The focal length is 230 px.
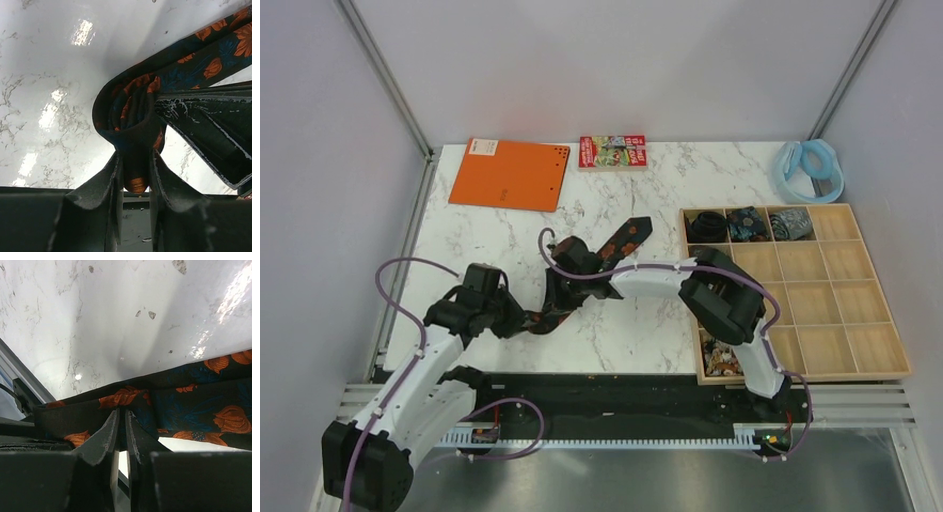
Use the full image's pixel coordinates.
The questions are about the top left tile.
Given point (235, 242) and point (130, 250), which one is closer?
point (235, 242)

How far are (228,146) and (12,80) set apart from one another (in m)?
0.146

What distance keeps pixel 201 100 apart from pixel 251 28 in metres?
0.103

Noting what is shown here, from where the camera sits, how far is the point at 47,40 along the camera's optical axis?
0.146 m

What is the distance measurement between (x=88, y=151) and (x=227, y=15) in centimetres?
17.3

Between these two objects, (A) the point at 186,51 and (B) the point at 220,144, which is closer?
(B) the point at 220,144

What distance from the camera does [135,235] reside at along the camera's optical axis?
0.331 m

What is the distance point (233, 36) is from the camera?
187 millimetres

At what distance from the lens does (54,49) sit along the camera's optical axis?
0.150 meters

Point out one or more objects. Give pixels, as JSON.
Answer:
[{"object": "flowered tie", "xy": [240, 38]}]

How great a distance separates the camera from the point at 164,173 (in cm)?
10.0

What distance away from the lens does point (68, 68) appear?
0.528 feet

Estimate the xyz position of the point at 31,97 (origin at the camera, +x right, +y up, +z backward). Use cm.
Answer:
(-6.6, 2.0, -16.2)

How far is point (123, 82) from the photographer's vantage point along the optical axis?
0.177 metres

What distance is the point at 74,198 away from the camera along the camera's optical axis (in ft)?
0.237

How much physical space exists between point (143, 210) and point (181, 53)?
216mm

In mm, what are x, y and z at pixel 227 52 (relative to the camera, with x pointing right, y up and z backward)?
(89, 64, -192)

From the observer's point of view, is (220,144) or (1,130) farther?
(1,130)
